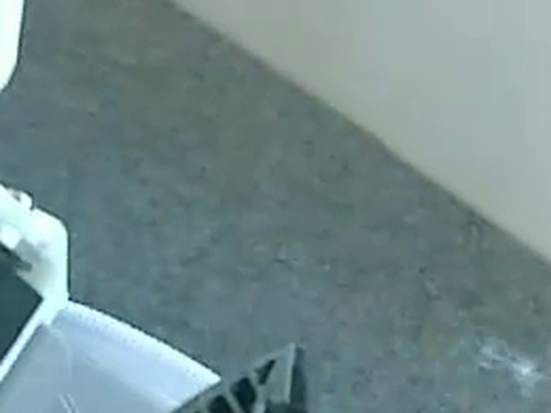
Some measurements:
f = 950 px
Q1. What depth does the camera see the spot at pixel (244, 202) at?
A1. 53.8 centimetres.

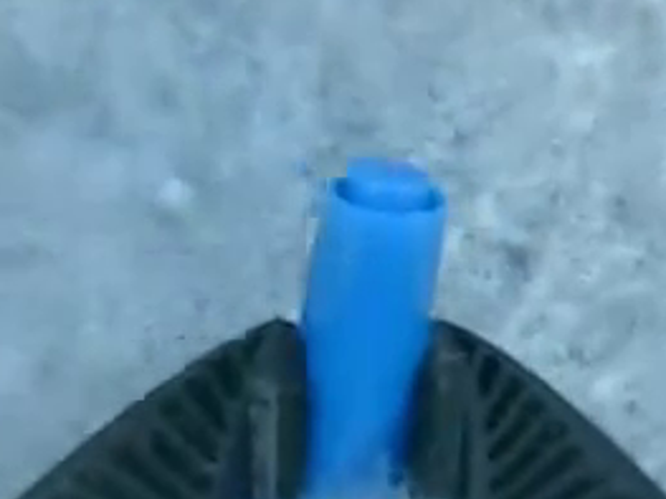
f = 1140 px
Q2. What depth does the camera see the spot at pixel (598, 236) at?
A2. 14.5 centimetres.

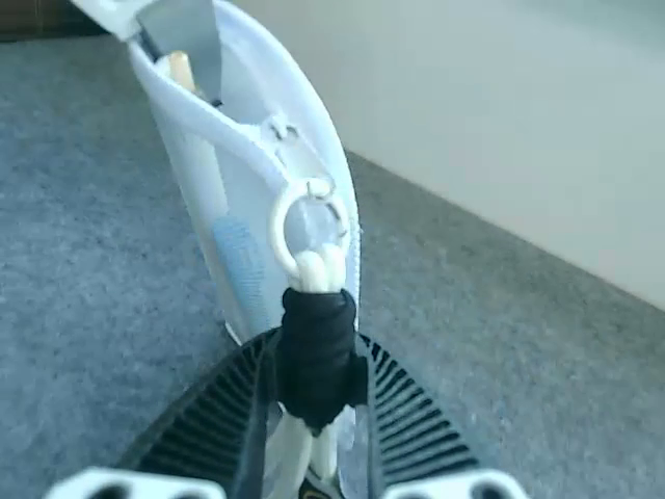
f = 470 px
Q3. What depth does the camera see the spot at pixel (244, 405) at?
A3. 9.7 centimetres.

